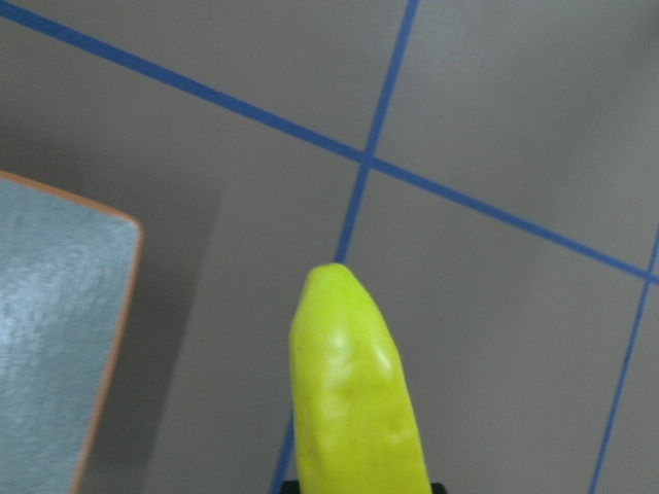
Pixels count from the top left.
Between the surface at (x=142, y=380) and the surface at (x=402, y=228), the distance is 237 millimetres.
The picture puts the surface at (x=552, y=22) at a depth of 461 millimetres.
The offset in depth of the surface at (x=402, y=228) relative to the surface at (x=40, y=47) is 113 millimetres.
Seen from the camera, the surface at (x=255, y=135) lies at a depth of 359 millimetres.
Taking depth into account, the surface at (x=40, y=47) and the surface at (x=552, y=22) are 439 millimetres apart.
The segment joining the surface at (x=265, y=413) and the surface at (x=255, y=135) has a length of 216 millimetres.
